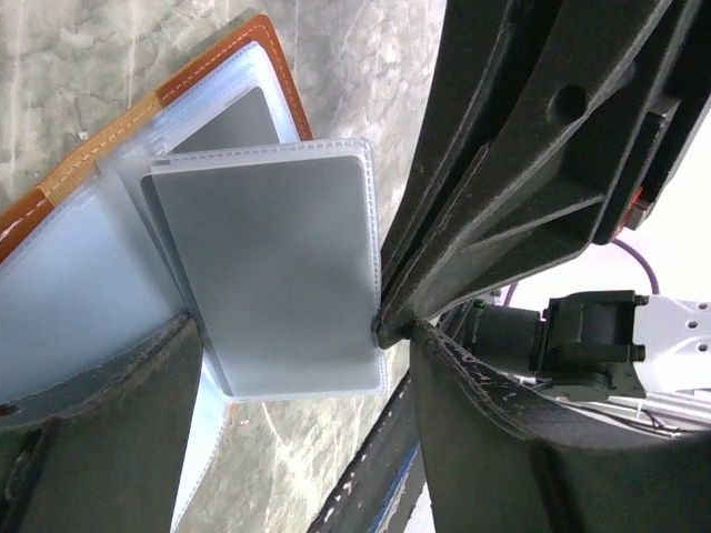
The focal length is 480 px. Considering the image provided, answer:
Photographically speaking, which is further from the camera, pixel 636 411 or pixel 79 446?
pixel 636 411

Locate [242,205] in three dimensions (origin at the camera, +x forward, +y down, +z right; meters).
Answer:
(0.116, -0.015, -0.028)

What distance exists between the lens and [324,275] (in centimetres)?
13.0

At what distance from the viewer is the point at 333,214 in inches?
4.66

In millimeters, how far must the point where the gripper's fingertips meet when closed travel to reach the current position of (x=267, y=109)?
78

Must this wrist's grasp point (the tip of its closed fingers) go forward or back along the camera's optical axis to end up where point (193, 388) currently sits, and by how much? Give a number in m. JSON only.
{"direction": "back", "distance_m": 0.020}

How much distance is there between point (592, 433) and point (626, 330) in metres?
0.37

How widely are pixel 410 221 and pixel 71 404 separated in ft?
0.31

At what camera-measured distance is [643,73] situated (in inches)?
4.75

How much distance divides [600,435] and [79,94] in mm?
127

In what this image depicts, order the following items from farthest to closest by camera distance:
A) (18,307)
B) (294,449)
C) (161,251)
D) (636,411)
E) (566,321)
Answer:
1. (636,411)
2. (566,321)
3. (294,449)
4. (161,251)
5. (18,307)

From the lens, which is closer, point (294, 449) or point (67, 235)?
point (67, 235)

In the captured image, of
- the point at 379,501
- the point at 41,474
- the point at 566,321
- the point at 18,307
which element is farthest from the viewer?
the point at 566,321

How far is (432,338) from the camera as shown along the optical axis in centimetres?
12.2

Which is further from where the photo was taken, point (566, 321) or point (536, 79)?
point (566, 321)

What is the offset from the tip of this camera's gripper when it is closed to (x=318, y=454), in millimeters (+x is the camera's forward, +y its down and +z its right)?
(90, 76, -4)

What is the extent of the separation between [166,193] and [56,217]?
0.03m

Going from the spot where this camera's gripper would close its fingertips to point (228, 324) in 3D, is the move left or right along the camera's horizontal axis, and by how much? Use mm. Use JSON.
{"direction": "left", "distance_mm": 23}

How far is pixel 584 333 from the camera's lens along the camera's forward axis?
1.308 ft

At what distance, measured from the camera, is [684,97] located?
135 millimetres

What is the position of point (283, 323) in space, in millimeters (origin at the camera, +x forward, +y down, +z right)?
(140, 17, -21)

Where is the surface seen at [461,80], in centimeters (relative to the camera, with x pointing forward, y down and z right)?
(12.9, -5.0, 2.8)

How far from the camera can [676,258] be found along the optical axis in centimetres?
63.9

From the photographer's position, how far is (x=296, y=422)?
217 mm

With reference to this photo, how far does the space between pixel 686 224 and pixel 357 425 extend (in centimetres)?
55.2

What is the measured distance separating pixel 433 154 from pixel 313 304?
5.4 centimetres

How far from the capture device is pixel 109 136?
0.12 metres
